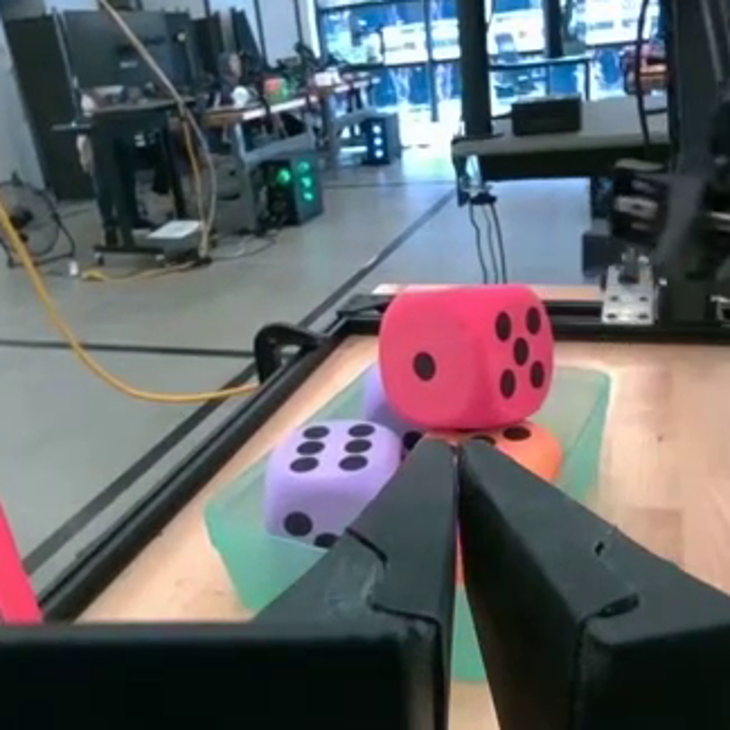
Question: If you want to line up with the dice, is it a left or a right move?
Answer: right

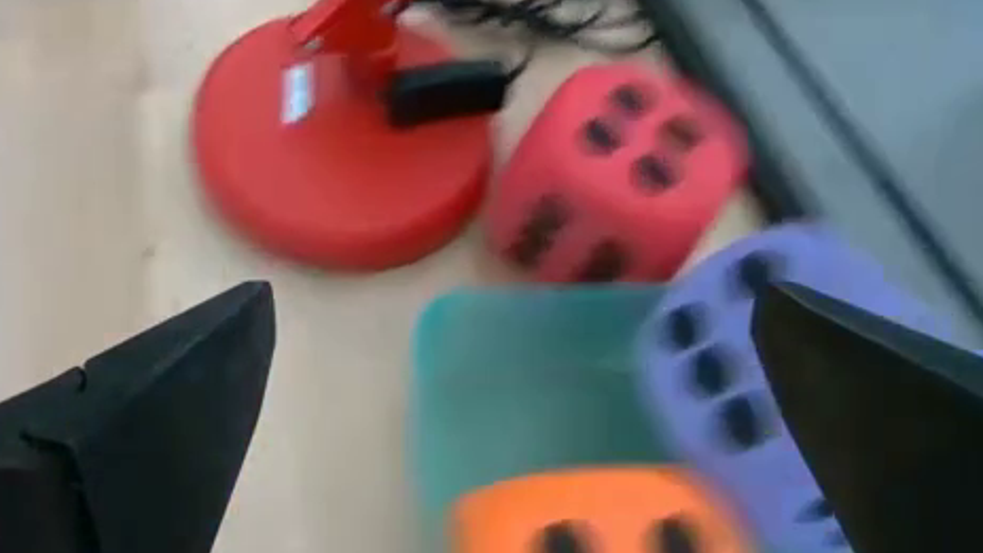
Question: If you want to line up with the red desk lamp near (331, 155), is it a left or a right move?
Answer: left

